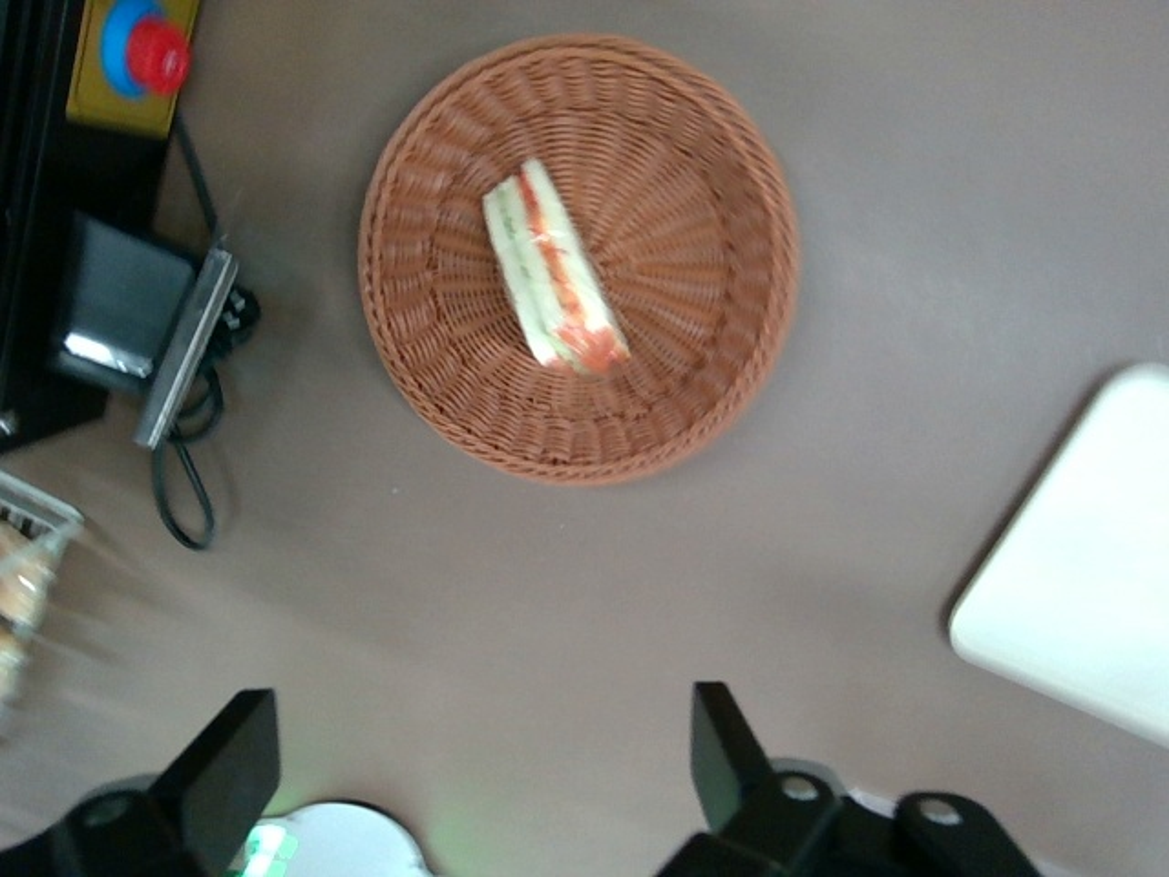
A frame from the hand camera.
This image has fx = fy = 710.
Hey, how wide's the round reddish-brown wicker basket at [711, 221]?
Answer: Something like 0.29 meters.
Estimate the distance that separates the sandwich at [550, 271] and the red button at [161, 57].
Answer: I'd say 0.27 meters.
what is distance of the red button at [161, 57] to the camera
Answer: Approximately 0.43 meters.
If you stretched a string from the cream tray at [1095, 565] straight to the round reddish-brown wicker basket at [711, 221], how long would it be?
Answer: I get 0.42 meters.
